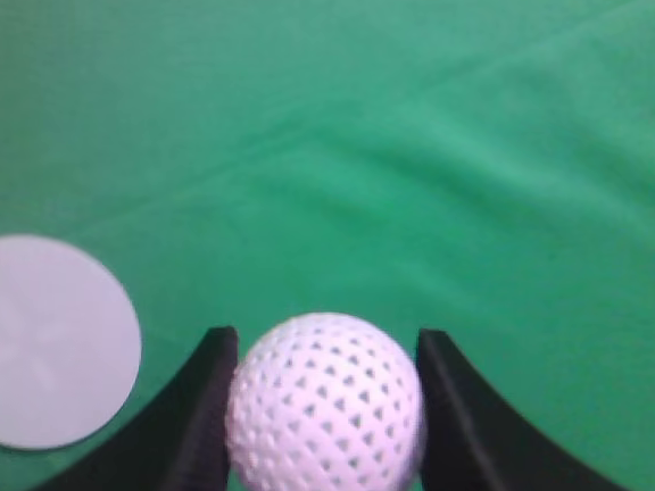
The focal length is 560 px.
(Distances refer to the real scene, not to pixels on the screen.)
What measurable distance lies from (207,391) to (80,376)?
0.781 ft

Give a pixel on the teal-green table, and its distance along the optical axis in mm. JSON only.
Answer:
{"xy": [436, 144], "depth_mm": 258}

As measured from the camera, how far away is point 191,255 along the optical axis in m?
0.28

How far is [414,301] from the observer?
0.27 metres

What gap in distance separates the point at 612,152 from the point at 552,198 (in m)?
0.03

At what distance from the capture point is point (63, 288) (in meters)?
0.29

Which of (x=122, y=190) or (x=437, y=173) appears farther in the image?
(x=122, y=190)

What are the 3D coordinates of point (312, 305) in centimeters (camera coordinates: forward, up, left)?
(27.9, -3.0, 0.8)

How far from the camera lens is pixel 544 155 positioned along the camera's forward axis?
0.828 feet

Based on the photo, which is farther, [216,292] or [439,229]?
[216,292]

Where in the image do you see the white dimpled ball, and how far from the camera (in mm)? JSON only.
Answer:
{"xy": [326, 416], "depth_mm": 92}

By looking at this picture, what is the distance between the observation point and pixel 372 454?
93 mm

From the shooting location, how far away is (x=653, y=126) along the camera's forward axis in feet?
0.80

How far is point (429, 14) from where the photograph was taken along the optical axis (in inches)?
9.84

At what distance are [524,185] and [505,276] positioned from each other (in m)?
0.04

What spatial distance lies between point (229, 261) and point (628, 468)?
0.701 ft

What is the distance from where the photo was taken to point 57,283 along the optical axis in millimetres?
288

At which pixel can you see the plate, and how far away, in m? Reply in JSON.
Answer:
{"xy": [36, 339], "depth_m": 0.295}

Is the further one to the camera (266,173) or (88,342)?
(88,342)

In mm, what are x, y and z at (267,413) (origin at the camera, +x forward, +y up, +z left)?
(95, -28, 10)
